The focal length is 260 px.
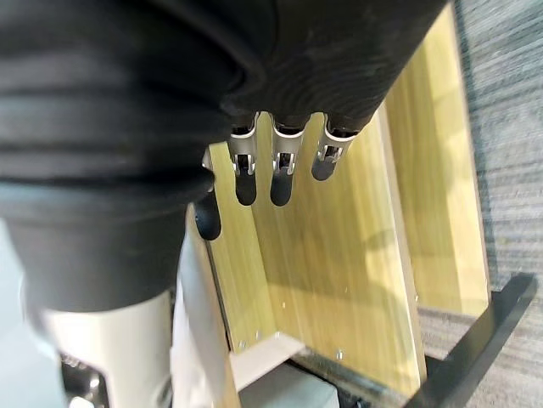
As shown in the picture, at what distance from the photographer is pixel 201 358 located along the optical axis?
0.14 meters

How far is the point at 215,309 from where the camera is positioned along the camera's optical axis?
0.502 feet

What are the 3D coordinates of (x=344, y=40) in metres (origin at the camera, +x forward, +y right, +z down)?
(0.049, 0.016, -0.033)

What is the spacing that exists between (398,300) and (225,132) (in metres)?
0.24

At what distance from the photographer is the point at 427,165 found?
332mm

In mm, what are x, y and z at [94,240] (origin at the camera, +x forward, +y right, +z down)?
(46, -30, 5)

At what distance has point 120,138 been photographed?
4.3 cm

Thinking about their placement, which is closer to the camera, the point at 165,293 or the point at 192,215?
the point at 165,293

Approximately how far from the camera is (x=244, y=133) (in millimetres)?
121

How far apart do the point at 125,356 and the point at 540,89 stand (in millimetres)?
485

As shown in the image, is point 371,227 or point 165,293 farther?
point 371,227

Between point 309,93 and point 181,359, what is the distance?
14.2cm

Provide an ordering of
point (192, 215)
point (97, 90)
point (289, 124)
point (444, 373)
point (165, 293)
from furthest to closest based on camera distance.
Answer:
point (444, 373) > point (192, 215) > point (289, 124) > point (165, 293) > point (97, 90)

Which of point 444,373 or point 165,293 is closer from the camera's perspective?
point 165,293

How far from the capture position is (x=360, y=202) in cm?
24.3

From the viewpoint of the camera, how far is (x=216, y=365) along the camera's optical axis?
149 millimetres

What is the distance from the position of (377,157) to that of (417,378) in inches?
8.28

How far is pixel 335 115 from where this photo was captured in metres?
0.08

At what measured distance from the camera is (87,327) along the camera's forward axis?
0.05 metres

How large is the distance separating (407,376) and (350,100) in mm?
284

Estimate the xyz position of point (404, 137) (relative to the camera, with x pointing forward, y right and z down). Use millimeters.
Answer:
(340, 185, -100)

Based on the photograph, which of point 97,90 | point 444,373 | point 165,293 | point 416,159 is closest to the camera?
point 97,90
